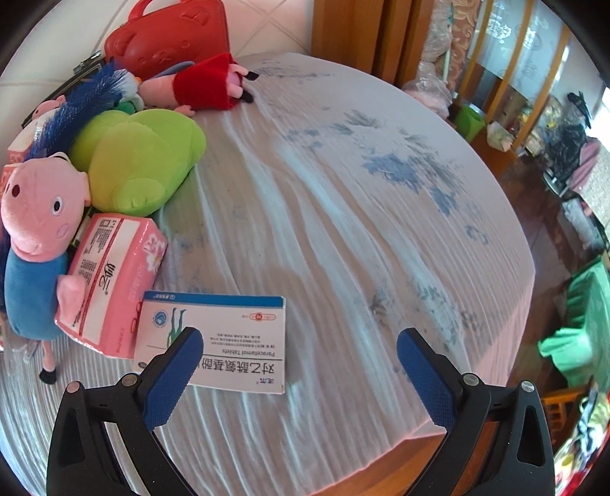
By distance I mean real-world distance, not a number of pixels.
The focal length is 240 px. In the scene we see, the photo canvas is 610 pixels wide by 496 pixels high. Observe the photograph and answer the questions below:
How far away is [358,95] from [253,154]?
27.2 centimetres

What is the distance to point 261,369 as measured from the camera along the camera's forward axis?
14.7cm

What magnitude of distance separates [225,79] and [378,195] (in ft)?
0.984

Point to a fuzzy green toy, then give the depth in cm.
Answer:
(137,160), 16.1 cm

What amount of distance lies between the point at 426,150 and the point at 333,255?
0.246 meters

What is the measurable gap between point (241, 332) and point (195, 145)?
196mm

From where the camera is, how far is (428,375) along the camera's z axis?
7.4 centimetres

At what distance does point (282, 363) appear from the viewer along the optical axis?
0.494 ft

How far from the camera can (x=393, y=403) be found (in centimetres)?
15.1

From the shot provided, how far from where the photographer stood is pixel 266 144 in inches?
11.09

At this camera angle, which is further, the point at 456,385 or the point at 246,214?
the point at 246,214

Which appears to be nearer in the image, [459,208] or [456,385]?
[456,385]

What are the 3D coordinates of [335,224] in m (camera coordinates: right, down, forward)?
(0.033, -0.033, 0.224)

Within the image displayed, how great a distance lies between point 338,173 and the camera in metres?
0.259

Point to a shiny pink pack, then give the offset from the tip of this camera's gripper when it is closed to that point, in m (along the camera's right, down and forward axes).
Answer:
[111,282], offset (-0.148, -0.018, 0.009)

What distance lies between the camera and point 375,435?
13.9cm

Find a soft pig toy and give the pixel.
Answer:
(34, 237)

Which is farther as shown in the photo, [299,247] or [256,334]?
[299,247]

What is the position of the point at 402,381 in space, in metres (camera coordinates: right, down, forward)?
(0.082, 0.099, 0.160)

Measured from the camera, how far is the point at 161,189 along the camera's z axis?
0.190 meters
